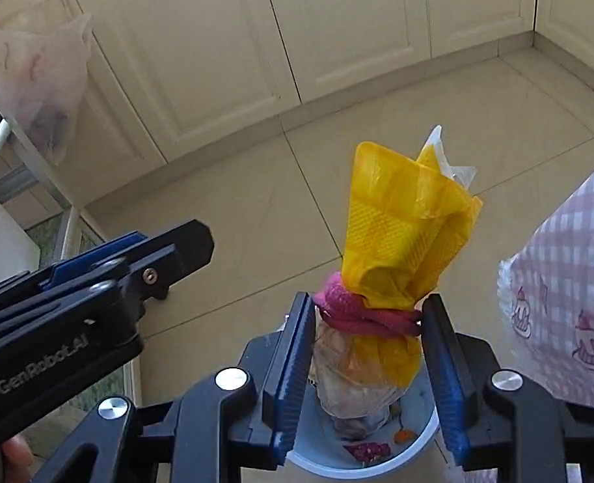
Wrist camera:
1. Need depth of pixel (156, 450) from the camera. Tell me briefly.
Seen from the camera, pixel (156, 450) lies at a depth of 7 centimeters.
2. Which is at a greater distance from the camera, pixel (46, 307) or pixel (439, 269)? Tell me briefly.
When pixel (46, 307) and pixel (439, 269) are compared by camera distance, the farther is pixel (439, 269).
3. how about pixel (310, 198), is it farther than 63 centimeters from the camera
yep
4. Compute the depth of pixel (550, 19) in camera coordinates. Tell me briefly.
Along the camera's viewing axis, pixel (550, 19) is 97 centimeters out.
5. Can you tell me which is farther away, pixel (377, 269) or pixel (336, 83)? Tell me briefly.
When pixel (377, 269) and pixel (336, 83) are compared by camera distance, the farther is pixel (336, 83).
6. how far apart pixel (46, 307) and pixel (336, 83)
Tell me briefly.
The Euclidean distance from pixel (46, 307) to pixel (336, 83) measures 112 centimeters.
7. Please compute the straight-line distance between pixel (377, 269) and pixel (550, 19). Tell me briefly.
A straight line from pixel (377, 269) to pixel (550, 19) would be 137 centimeters long.
